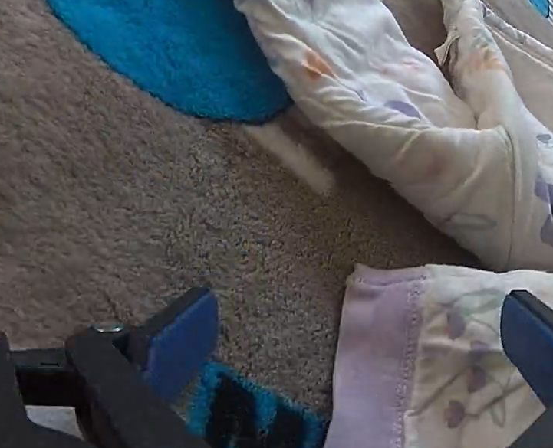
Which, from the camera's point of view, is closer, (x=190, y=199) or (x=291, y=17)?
(x=190, y=199)

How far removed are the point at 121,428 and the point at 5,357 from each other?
0.032 meters

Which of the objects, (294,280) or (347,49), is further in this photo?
(347,49)

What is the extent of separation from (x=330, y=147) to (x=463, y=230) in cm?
6.4

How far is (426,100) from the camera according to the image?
252mm

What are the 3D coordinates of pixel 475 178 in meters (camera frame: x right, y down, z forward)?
(0.077, -0.017, 0.211)

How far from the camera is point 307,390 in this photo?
172 millimetres

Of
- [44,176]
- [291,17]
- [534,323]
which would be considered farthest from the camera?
[291,17]

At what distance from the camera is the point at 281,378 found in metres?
0.168

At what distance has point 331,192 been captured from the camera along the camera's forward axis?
215 mm

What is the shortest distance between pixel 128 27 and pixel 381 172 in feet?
0.354

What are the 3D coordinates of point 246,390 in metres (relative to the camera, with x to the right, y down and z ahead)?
(-0.009, 0.048, 0.159)

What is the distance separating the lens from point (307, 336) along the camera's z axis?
18.1 cm

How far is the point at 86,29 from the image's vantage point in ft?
0.563

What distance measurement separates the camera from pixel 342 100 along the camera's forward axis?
20.6 cm

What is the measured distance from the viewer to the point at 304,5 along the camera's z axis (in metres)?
0.224

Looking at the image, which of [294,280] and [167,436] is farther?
[294,280]

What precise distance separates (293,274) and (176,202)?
4.6 centimetres

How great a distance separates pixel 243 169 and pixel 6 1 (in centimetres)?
9.8

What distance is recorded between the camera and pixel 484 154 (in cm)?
21.0

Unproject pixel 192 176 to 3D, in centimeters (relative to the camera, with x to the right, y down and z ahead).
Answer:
(-2.7, -1.5, 18.0)

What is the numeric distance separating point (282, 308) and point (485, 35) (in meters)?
0.183

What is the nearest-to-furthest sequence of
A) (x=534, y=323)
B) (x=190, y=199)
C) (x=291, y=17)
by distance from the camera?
(x=534, y=323) → (x=190, y=199) → (x=291, y=17)
